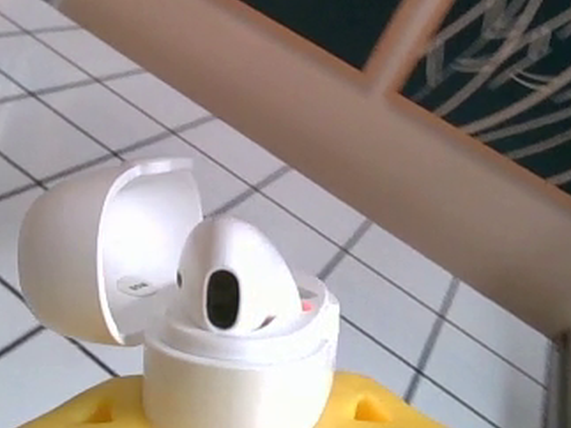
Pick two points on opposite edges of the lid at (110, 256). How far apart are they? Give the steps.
Real size ≈ 2.0 cm
Edges: (110, 167), (110, 343)
Apparent size = 343 - 167 = 176 px
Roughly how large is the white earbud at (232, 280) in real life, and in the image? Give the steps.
Real size ≈ 1.3 cm
Edges: (210, 220), (251, 331)
Apparent size = √((251 - 210)² + (331 - 220)²) = 118 px
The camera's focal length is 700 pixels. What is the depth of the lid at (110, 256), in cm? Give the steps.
Depth = focal length · real size / apparent size = 700 · 2.0 / 176 = 8.0 cm
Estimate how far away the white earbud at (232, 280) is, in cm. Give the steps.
Depth = focal length · real size / apparent size = 700 · 1.3 / 118 = 7.7 cm
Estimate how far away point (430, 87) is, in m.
0.724
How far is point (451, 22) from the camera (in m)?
0.700
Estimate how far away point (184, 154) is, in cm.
65.9
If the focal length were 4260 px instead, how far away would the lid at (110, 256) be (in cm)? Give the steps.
Depth = focal length · real size / apparent size = 4260 · 2.0 / 176 = 48.4 cm
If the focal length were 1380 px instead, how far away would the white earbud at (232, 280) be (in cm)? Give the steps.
Depth = focal length · real size / apparent size = 1380 · 1.3 / 118 = 15.2 cm
